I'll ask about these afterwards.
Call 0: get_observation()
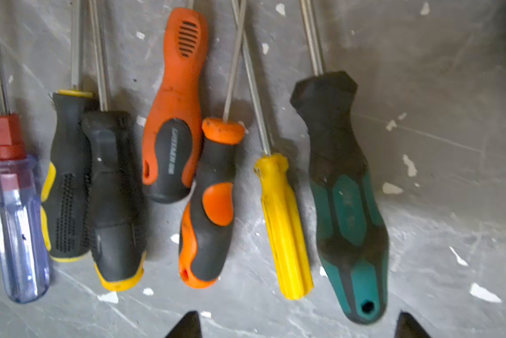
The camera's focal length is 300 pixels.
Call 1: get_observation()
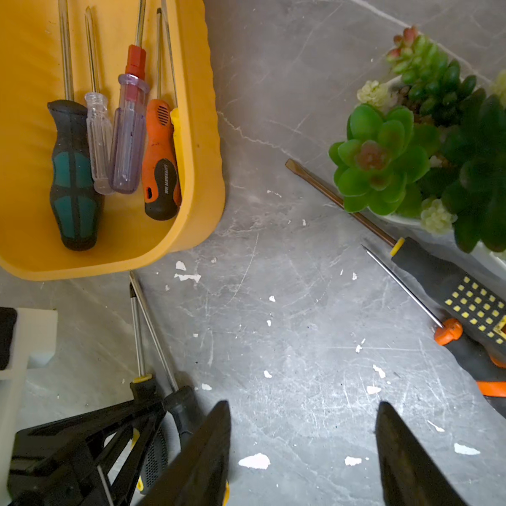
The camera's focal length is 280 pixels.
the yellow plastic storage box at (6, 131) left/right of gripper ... left
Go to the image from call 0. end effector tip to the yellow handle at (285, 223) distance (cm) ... 6.0
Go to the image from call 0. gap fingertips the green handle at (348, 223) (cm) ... 4.9
